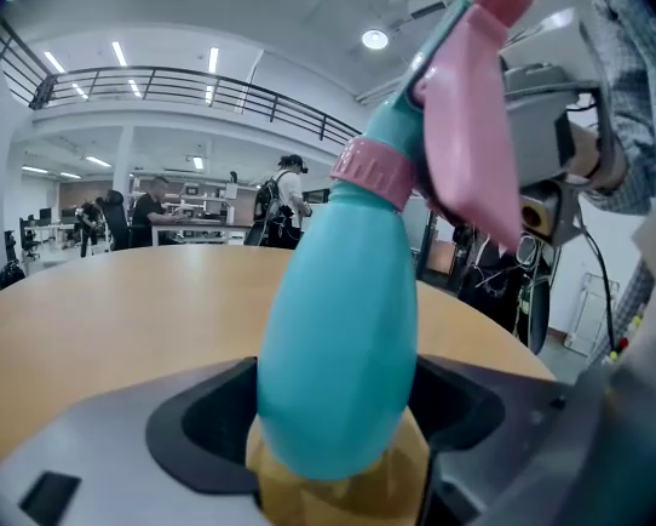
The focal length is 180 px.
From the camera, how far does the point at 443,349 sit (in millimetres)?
198

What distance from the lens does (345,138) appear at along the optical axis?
4.09m

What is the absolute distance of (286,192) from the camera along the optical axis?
1525 millimetres

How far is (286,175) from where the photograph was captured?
1524mm
